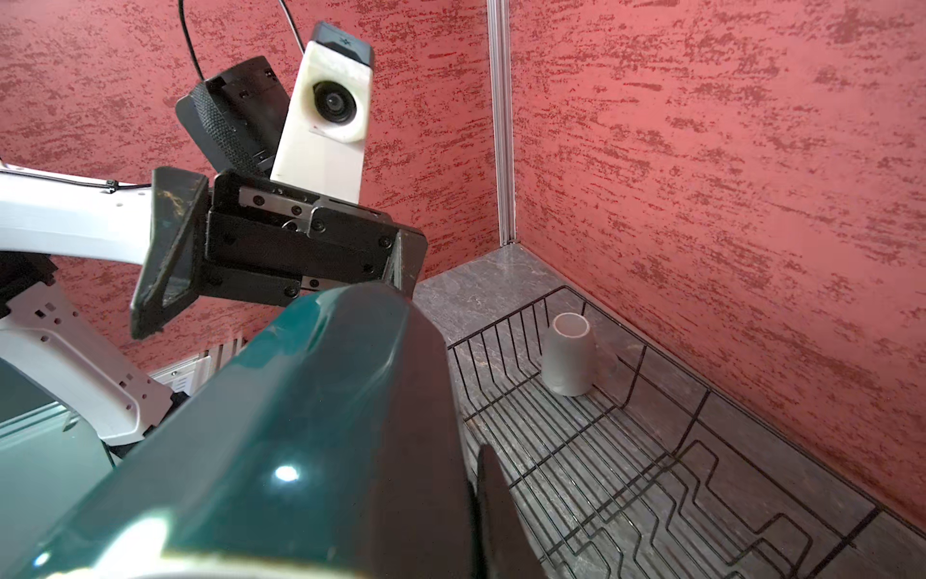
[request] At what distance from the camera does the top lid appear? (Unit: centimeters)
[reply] no top lid in view
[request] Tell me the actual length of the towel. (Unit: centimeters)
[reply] no towel in this image
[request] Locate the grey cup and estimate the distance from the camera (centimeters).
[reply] [568, 353], 47.1 cm
